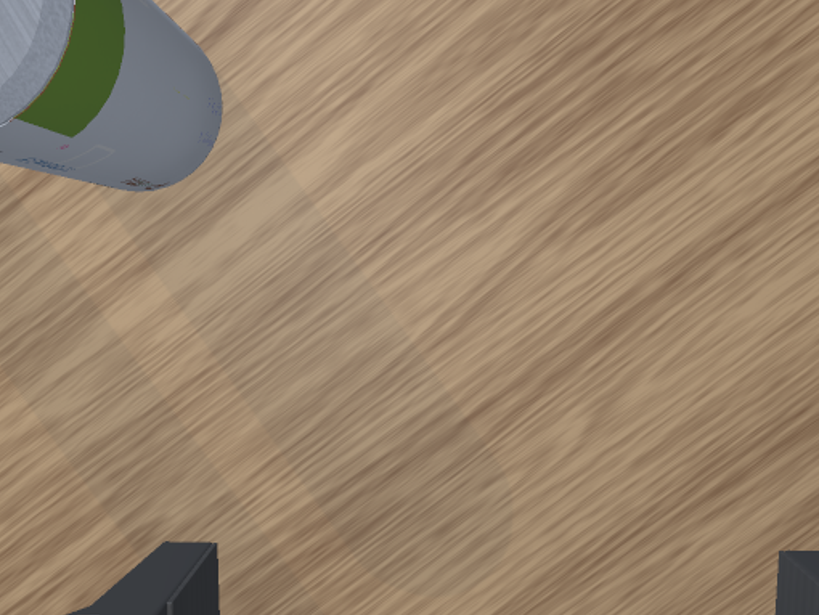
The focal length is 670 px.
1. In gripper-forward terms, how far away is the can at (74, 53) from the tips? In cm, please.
4.4 cm forward.
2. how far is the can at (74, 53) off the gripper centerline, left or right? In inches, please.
About 3.6 in left.
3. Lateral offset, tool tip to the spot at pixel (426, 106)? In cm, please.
It comes to 1.4 cm left.
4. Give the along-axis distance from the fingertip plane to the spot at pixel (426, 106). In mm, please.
About 161 mm, forward only.
